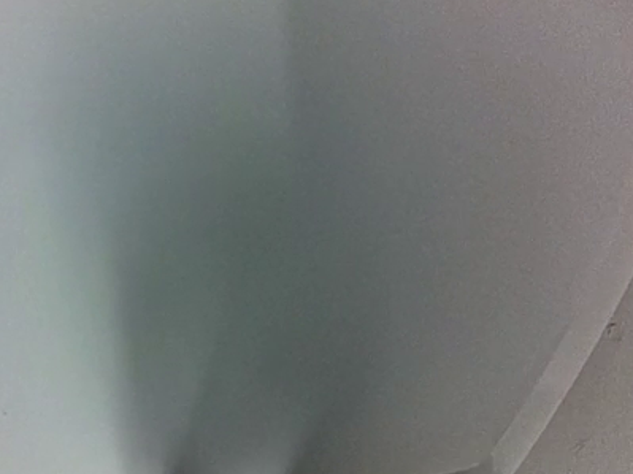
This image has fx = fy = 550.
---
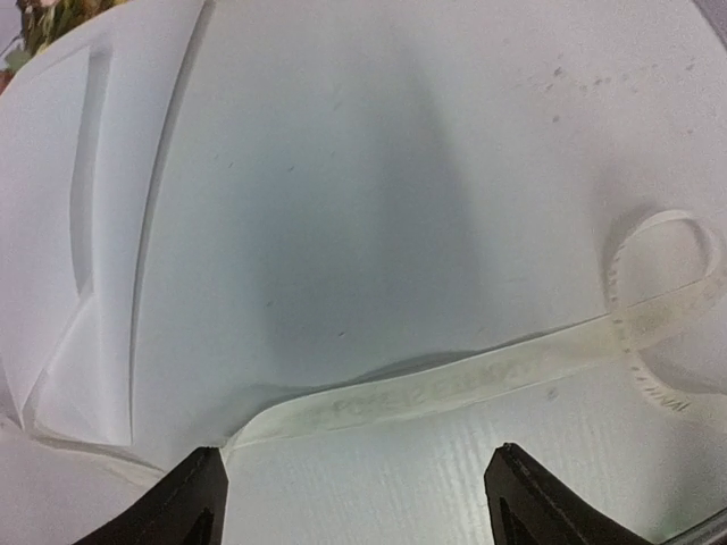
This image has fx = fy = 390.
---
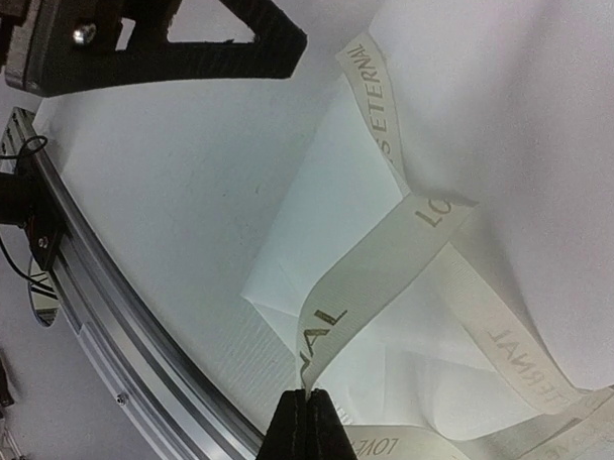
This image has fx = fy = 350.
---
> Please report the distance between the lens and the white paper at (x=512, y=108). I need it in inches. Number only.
5.4
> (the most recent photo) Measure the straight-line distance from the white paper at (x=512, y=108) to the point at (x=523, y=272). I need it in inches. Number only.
3.0
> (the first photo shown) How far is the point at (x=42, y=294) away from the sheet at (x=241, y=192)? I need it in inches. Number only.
2.0
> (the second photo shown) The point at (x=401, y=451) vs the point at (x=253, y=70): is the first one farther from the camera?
No
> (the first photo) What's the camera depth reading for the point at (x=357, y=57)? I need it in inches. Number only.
3.3
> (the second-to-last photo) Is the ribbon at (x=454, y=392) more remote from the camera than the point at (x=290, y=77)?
No
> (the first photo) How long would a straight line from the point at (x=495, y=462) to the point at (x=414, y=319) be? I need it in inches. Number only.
1.1
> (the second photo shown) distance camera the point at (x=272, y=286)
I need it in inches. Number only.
8.3
